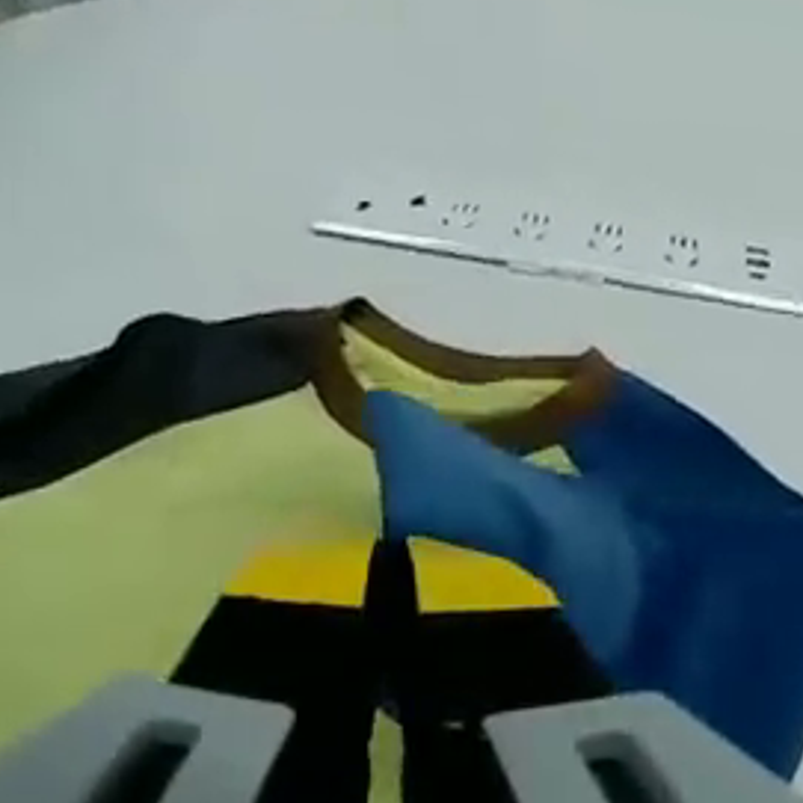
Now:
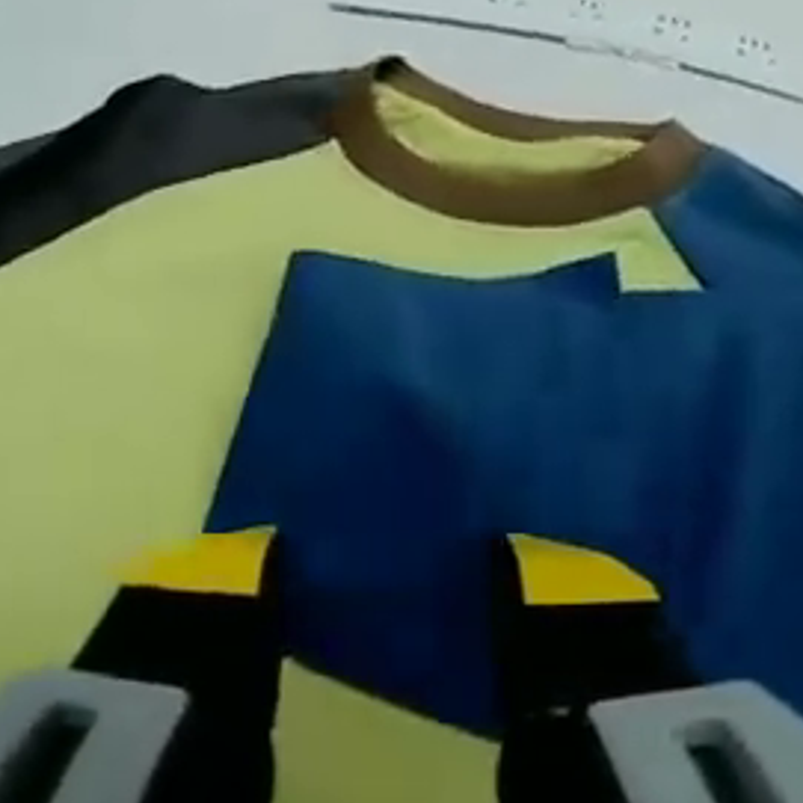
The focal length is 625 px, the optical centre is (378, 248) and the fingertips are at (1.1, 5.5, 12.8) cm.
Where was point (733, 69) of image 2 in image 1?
[658, 277]
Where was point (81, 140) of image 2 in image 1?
[98, 375]
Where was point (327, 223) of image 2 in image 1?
[307, 461]
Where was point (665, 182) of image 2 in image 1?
[582, 418]
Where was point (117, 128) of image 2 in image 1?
[127, 365]
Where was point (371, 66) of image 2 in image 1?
[340, 307]
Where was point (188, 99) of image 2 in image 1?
[186, 336]
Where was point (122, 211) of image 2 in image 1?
[141, 445]
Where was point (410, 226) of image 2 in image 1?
[372, 466]
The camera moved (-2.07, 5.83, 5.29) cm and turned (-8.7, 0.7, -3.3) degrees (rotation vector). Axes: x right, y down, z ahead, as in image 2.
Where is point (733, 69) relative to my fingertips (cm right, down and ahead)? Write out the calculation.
In image 1: (658, 277)
Lens distortion: too large to triangulate
Depth ≈ 24.3 cm
Right of the camera ≈ 16.1 cm
Down from the camera ≈ -8.2 cm
From the fingertips = (right, down, depth) - fingertips = (16.1, -8.2, 24.3) - (1.1, 5.5, 12.8) = (15.0, -13.7, 11.5) cm
If I closed now, would that point be between the fingertips? no
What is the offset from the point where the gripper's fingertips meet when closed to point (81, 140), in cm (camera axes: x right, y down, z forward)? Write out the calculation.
In image 1: (98, 375)
Lens distortion: too large to triangulate
Depth ≈ 25.2 cm
Right of the camera ≈ -13.2 cm
Down from the camera ≈ -4.8 cm
From the fingertips = (right, down, depth) - fingertips = (-13.2, -4.8, 25.2) - (1.1, 5.5, 12.8) = (-14.3, -10.3, 12.4) cm
If I closed now, would that point be between the fingertips? no
